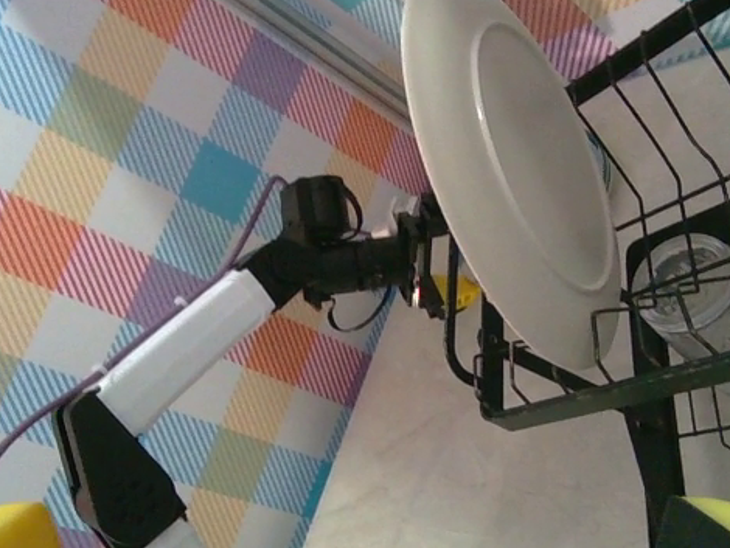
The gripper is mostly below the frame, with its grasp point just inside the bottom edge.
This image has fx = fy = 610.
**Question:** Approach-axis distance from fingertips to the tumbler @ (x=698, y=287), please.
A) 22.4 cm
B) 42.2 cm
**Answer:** A

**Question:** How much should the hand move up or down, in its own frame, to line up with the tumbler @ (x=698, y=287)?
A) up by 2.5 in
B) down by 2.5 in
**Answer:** B

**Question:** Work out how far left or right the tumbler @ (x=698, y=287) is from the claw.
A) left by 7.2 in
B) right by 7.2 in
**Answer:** B

